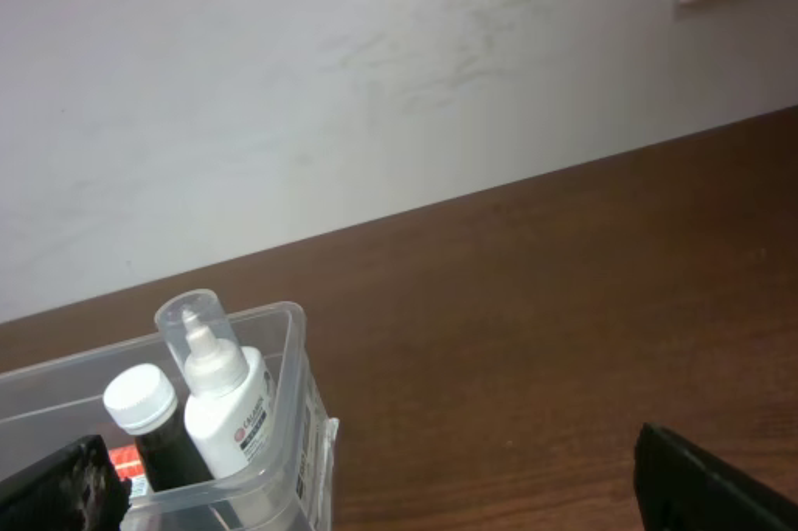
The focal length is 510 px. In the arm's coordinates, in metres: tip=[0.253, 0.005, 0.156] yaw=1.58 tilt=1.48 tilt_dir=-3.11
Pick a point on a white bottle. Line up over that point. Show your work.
White bottle: pixel (225, 407)
Where the gripper would land: below the image
Gap right in the image ≈ -0.084 m
Gap up in the image ≈ 0.110 m
Image right, in the arm's axes = (cos(yaw), sin(yaw)) = (cos(1.58), sin(1.58)) = (-0.009, 1.000)
Image up, in the arm's axes = (-sin(yaw), cos(yaw)) = (-1.000, -0.009)
Move = gap right · image right + gap up · image up = -0.084 · (-0.009, 1.000) + 0.110 · (-1.000, -0.009) = (-0.109, -0.085) m
New position = tip + move = (0.253, 0.005) + (-0.109, -0.085) = (0.144, -0.080) m
Distance to move = √((-0.109)² + (-0.085)²) = 0.138 m
Lined up to begin with (within 0.02 m)? 0.138 ≥ 0.02, so no
